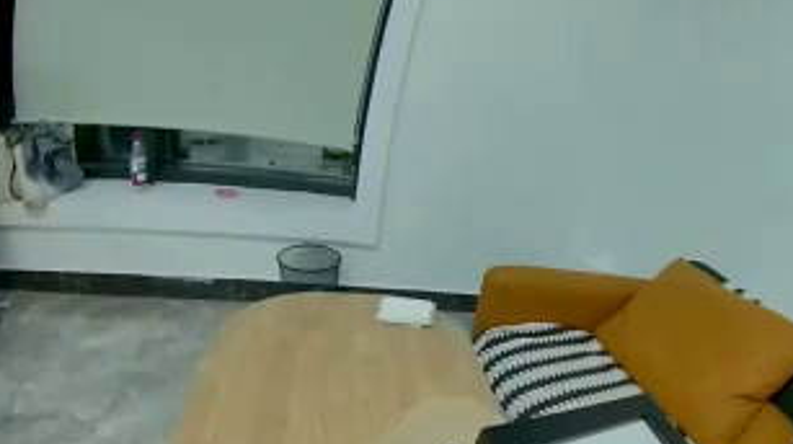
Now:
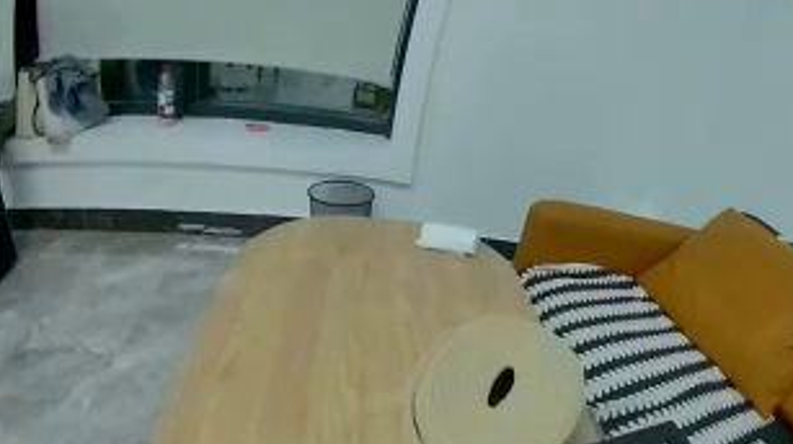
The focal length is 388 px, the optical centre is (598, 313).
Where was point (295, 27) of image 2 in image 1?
[260, 94]
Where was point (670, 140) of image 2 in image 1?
[624, 190]
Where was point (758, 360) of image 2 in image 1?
[705, 408]
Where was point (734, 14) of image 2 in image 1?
[679, 65]
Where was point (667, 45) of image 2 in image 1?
[617, 98]
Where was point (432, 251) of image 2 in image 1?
[391, 325]
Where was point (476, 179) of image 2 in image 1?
[439, 237]
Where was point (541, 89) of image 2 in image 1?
[497, 148]
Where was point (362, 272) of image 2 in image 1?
[326, 351]
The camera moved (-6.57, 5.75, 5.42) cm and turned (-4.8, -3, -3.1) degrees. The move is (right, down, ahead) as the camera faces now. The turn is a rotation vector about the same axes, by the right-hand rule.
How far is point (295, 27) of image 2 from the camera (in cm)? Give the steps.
Match in image 1: (260, 94)
Lens distortion: too large to triangulate
Depth ≈ 97.8 cm
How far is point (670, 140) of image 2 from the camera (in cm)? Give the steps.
Match in image 1: (624, 190)
Lens distortion: too large to triangulate
Depth ≈ 149.9 cm
